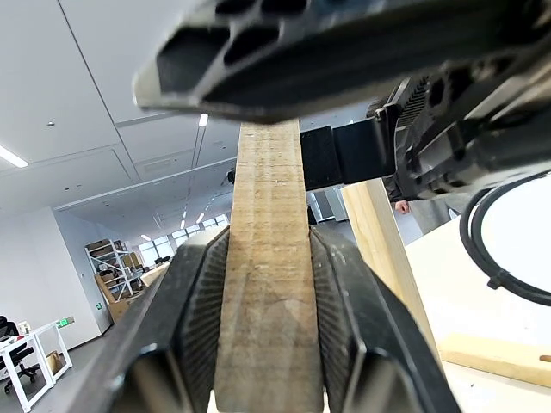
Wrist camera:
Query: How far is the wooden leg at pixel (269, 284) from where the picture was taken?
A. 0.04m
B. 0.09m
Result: B.
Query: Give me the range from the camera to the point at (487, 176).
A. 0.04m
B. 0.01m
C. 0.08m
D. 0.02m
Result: C.
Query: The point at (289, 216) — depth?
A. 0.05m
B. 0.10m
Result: B.
